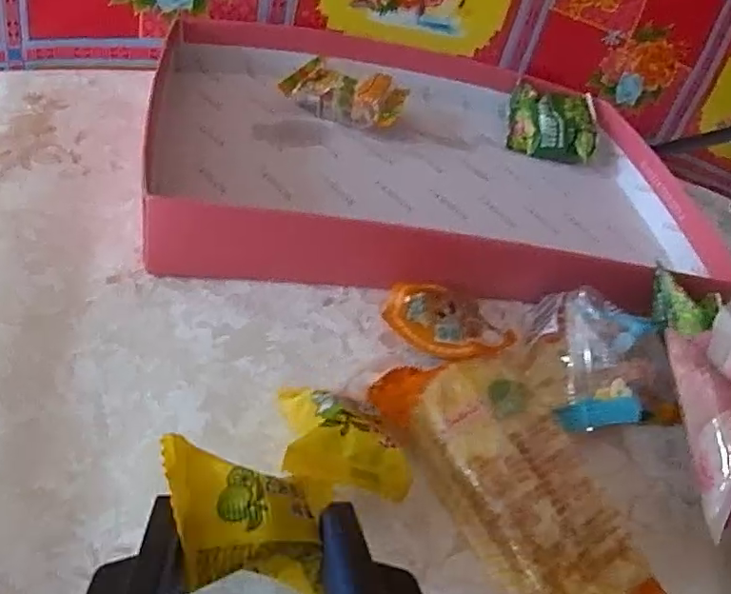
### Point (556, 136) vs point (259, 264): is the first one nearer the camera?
no

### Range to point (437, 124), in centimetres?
32.1 cm

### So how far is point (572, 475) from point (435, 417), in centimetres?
4.4 cm

